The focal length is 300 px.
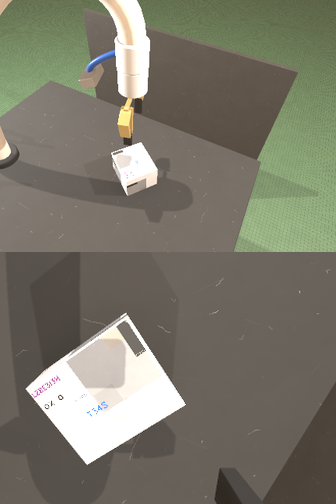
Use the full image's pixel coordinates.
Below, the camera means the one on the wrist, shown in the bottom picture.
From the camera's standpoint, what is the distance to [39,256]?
29.4cm

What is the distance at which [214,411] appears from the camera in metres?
0.367

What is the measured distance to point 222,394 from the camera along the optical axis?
0.363m

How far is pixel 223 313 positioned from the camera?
0.340 meters

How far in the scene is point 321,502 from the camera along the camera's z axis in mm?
678

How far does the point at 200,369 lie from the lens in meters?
0.351

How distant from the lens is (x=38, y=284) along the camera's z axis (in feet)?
0.982

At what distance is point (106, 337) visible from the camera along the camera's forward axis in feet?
0.830
